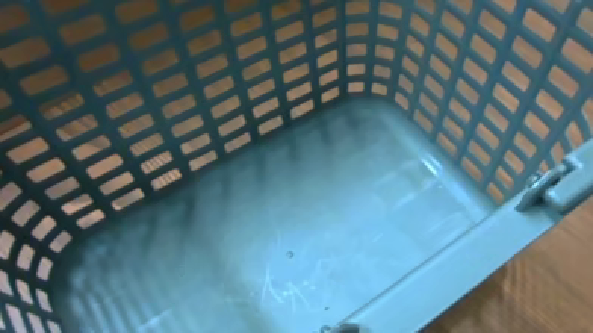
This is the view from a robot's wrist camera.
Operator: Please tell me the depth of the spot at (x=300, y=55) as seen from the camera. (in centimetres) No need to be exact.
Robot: 44 centimetres.
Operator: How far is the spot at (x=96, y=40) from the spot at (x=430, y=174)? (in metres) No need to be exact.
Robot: 0.30 metres.
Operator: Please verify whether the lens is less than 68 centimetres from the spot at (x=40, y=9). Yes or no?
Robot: Yes.
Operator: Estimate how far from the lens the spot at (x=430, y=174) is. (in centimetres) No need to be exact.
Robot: 47 centimetres.
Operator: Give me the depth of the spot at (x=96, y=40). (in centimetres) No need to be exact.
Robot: 34 centimetres.
